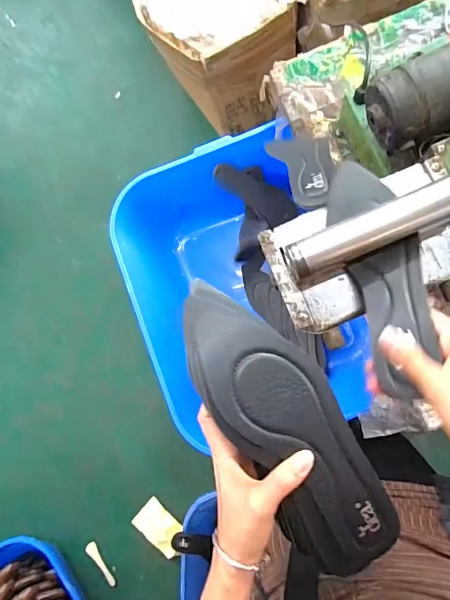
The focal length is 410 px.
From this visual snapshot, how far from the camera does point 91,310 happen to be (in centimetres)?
144.6

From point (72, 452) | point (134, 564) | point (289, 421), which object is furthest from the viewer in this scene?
point (72, 452)

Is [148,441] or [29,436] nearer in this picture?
[148,441]

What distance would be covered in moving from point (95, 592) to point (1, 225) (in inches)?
49.22

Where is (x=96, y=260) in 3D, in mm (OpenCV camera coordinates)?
(-445, -138, 1420)

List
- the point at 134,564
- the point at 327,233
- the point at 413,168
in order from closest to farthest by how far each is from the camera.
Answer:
the point at 327,233, the point at 413,168, the point at 134,564

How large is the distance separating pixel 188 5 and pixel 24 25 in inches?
30.50

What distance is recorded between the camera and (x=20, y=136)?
1.430 metres

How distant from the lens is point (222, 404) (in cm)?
31.1

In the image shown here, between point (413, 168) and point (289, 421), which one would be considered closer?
point (289, 421)

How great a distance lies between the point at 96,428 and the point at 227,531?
123.7 centimetres

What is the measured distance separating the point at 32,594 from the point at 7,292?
93.4 cm

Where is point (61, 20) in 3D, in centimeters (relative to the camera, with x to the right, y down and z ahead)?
(-57.5, -98.0, 143.9)

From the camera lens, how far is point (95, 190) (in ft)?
4.623

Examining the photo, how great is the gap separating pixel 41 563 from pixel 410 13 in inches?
61.95

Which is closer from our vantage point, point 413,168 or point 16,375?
point 413,168

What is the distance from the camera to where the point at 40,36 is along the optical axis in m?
1.437

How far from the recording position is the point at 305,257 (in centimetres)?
38.2

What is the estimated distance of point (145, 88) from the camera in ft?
4.518

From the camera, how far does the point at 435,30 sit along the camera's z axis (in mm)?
644

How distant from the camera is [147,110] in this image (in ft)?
4.567

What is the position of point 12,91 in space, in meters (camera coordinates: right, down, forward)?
(-0.745, -0.731, 1.437)

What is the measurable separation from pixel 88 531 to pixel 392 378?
139.2cm
